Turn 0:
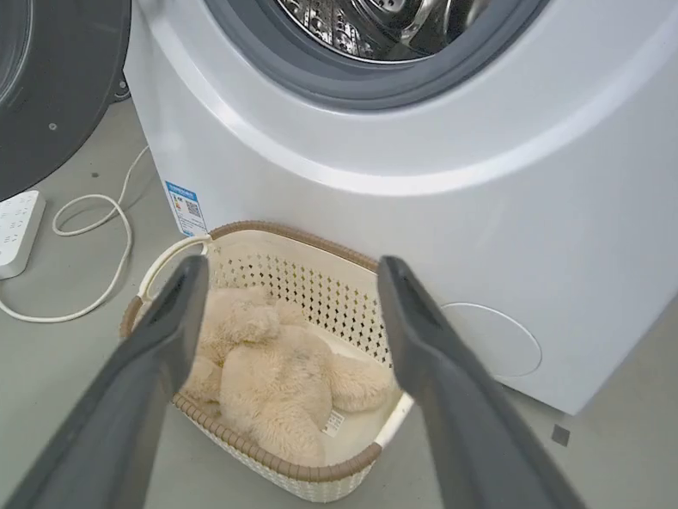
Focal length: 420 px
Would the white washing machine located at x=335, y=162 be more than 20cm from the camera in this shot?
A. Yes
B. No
A. Yes
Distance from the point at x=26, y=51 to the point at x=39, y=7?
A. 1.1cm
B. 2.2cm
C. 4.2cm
C. 4.2cm
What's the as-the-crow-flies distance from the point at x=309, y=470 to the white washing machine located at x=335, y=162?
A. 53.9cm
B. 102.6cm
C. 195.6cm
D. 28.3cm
D. 28.3cm
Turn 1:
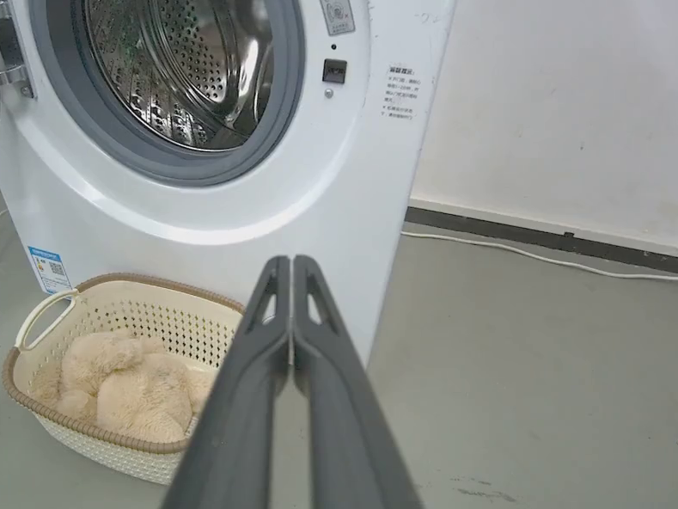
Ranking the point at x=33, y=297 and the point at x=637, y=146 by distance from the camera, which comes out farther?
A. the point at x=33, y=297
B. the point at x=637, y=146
B. the point at x=637, y=146
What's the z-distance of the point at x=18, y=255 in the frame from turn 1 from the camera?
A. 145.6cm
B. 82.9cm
B. 82.9cm
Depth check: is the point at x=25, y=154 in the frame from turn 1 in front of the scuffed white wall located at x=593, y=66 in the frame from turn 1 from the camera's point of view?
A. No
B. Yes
B. Yes
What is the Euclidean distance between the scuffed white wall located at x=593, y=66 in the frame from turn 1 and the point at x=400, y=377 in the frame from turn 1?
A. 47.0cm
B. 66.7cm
B. 66.7cm
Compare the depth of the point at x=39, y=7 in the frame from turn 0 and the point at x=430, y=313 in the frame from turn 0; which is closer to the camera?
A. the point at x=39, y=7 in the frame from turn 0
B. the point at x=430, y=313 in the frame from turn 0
B. the point at x=430, y=313 in the frame from turn 0
